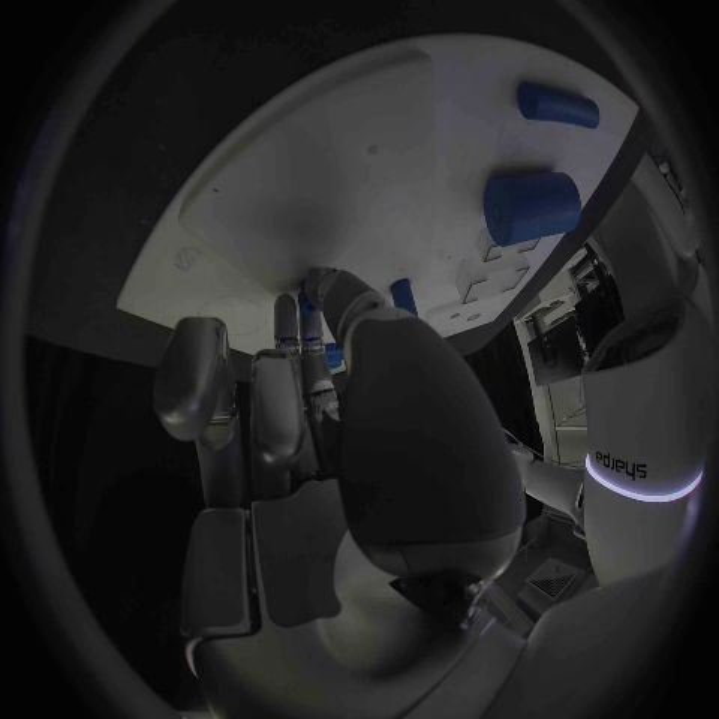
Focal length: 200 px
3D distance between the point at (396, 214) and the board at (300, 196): 5 cm
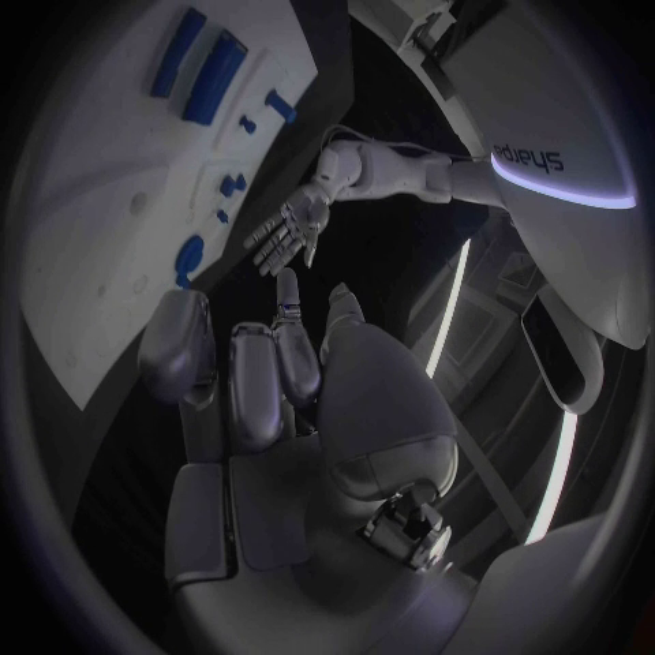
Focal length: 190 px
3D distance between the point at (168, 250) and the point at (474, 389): 280 cm
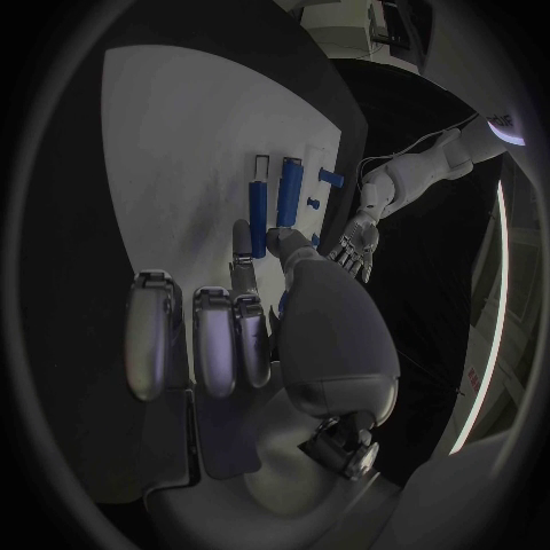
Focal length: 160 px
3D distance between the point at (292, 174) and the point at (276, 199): 3 cm
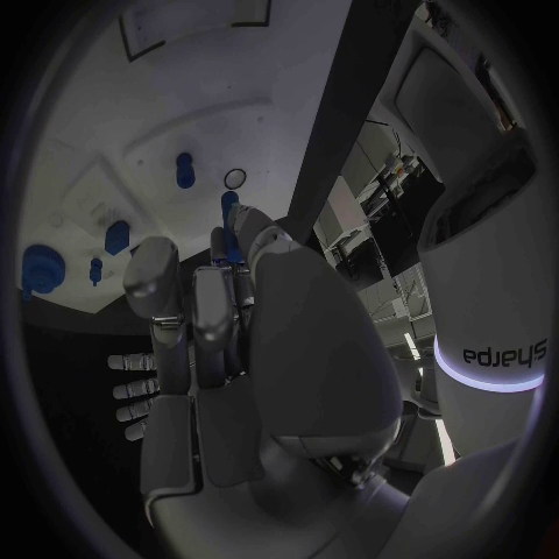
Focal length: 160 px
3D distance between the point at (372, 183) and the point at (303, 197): 89 cm
